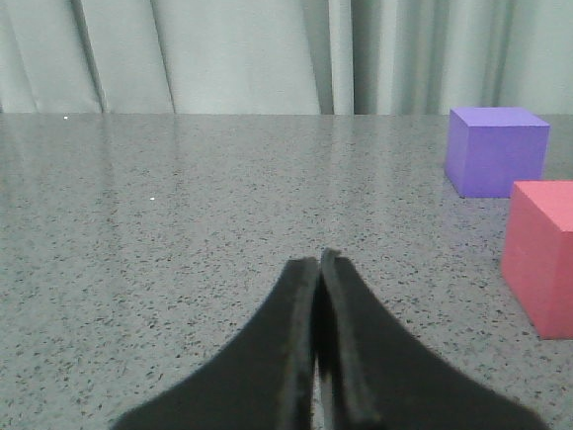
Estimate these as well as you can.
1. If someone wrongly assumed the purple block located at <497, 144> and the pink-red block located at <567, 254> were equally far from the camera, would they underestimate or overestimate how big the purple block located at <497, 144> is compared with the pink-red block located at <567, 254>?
Underestimate.
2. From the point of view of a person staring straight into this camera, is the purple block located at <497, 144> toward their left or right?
Left.
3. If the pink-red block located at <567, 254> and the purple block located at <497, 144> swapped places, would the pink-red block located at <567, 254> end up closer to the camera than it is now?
No.
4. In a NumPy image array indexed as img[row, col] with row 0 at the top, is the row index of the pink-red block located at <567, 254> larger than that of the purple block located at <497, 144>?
Yes.
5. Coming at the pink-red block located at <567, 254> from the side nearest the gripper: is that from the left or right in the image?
Left.
